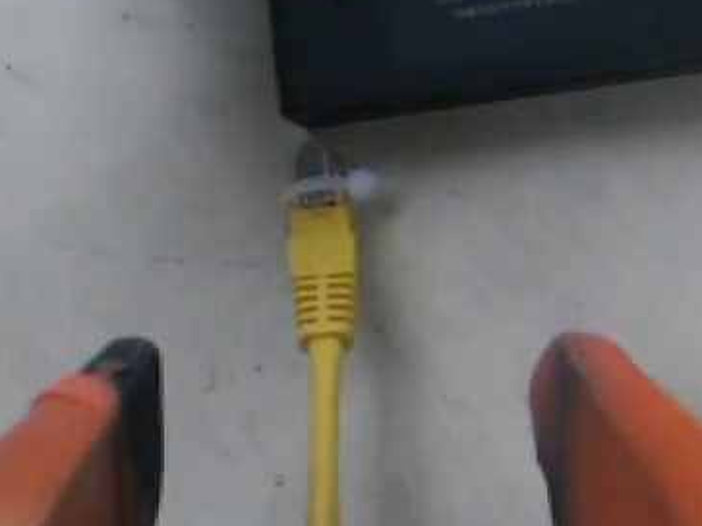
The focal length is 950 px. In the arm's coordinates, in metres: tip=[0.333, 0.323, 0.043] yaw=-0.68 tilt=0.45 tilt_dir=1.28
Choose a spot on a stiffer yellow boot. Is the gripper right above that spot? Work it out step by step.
Stiffer yellow boot: at (323, 281)
Where the gripper would land: (411, 344)
Offset right in the image ≈ -0.013 m
Offset up in the image ≈ 0.013 m
Image right, in the arm's axes = (cos(yaw), sin(yaw)) = (cos(-0.68), sin(-0.68)) = (0.778, -0.629)
Image up, in the arm's axes = (-sin(yaw), cos(yaw)) = (0.629, 0.778)
Move = offset right * image right + offset up * image up = -0.013 * (0.778, -0.629) + 0.013 * (0.629, 0.778) = (-0.002, 0.018) m
New position = tip + move = (0.333, 0.323) + (-0.002, 0.018) = (0.331, 0.341) m
Length of the move = sqrt((-0.002)^2 + 0.018^2) = 0.018 m
Lined up (within 0.02 m)? 0.018 < 0.02, so yes
